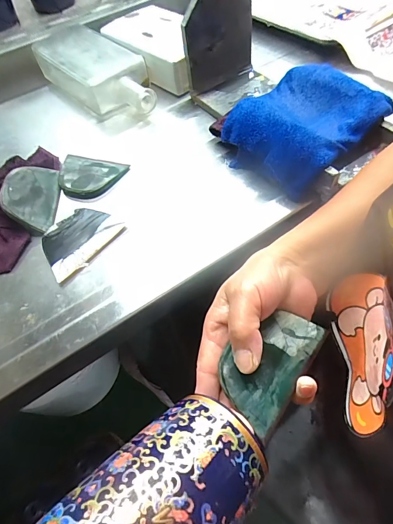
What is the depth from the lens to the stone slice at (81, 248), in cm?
33.8
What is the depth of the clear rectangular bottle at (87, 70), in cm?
47.1
